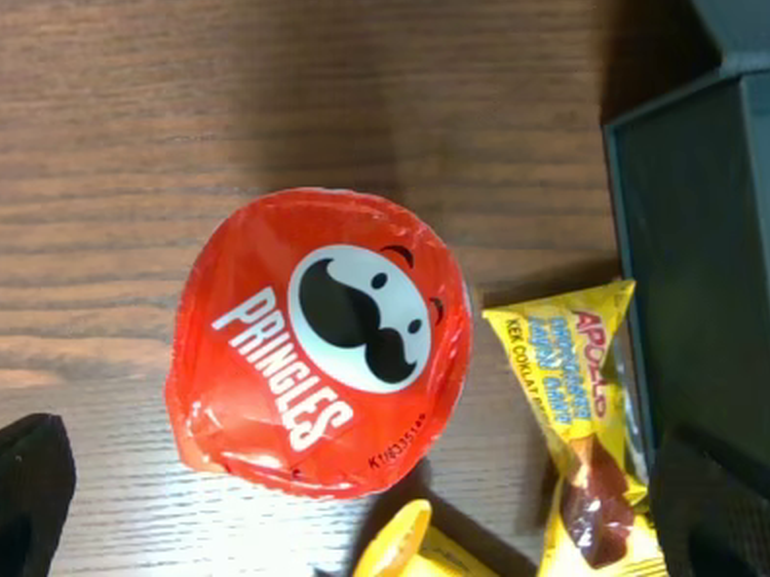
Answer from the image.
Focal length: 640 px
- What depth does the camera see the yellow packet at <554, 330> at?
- 220 millimeters
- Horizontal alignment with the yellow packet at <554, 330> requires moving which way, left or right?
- Right
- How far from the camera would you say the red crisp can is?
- 139 millimeters
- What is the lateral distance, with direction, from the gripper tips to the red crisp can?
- Left 7 millimeters
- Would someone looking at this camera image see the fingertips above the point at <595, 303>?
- No
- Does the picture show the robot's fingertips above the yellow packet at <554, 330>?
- No
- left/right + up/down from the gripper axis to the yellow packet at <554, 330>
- Right 69 millimeters, then down 57 millimeters
